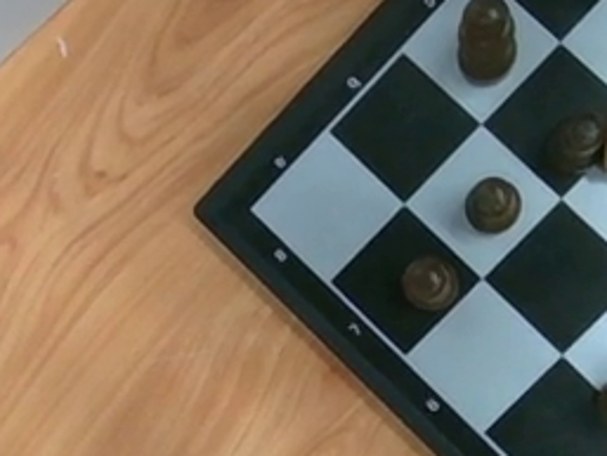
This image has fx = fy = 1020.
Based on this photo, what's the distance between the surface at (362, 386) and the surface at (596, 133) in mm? Approx. 102 mm.
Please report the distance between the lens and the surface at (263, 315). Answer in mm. Approx. 326 mm.
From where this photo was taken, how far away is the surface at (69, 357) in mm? Approx. 335 mm.
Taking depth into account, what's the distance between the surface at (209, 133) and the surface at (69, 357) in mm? Approx. 87 mm.
